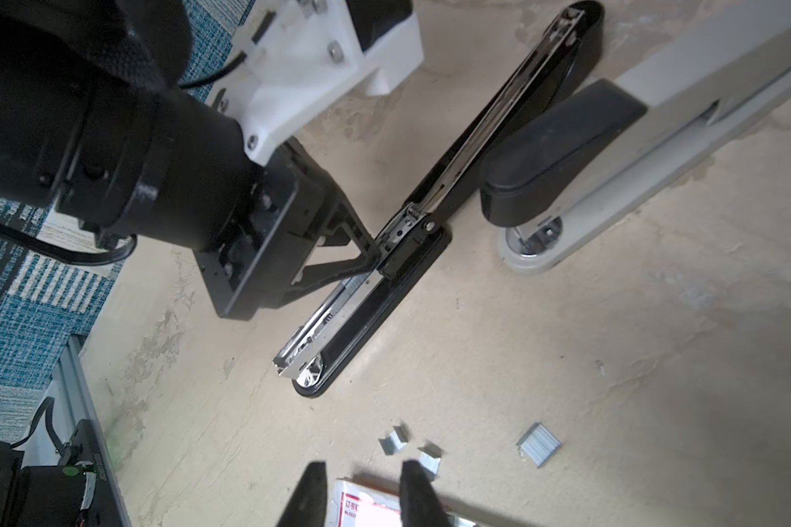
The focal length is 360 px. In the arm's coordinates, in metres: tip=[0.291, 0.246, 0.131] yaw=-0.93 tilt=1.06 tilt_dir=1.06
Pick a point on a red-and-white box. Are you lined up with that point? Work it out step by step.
Red-and-white box: at (366, 524)
Going straight down, the gripper lands at: (494, 478)
Gap right in the picture ~ -0.069 m
Gap up in the picture ~ -0.021 m
Picture right, in the arm's axes = (cos(yaw), sin(yaw)) = (cos(-0.93), sin(-0.93)) = (0.598, -0.802)
Picture up, in the arm's axes = (-sin(yaw), cos(yaw)) = (0.802, 0.598)
Move = gap right * picture right + gap up * picture up = -0.069 * (0.598, -0.802) + (-0.021) * (0.802, 0.598) = (-0.058, 0.043) m
New position = tip + move = (0.291, 0.246) + (-0.058, 0.043) = (0.233, 0.289) m
Distance to move = sqrt((-0.058)**2 + 0.043**2) = 0.072 m
Lined up (within 0.02 m)? 0.072 >= 0.02, so no
